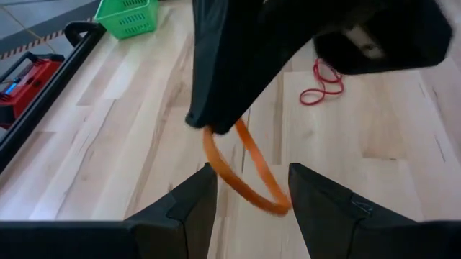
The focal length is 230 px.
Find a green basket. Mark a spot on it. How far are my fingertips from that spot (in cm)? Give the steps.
Where the fingertips would meet: pixel (254, 172), depth ≈ 11.0 cm
Green basket: pixel (127, 16), depth ≈ 45.5 cm
Forward = object depth - fingertip depth = 45.5 - 11.0 = 34.5 cm
Right of the fingertips ≈ -21.8 cm
Down from the fingertips ≈ -24.5 cm
Distance = sqrt(forward^2 + right^2 + down^2) = sqrt(34.5^2 + (-21.8)^2 + (-24.5)^2) = 47.6 cm
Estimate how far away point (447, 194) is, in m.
0.219
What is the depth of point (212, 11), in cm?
8.0
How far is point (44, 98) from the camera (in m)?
0.402
